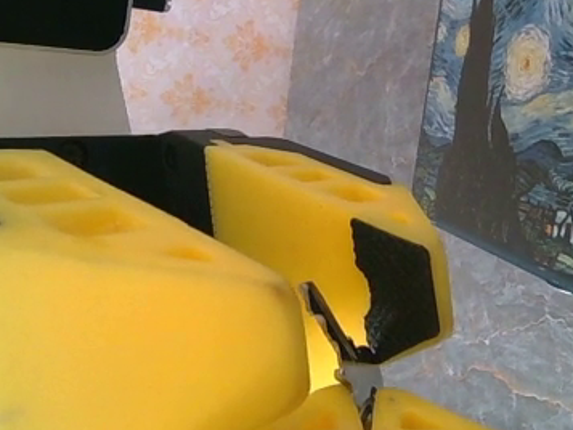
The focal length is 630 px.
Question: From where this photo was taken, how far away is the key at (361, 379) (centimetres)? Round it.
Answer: 9 cm

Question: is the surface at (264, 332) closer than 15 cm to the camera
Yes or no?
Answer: yes

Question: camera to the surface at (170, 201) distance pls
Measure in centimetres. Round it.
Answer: 15 cm

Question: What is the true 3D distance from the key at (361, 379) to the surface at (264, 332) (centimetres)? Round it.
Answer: 3 cm

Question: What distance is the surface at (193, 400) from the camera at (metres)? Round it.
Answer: 0.07 m

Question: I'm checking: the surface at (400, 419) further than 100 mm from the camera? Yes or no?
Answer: no

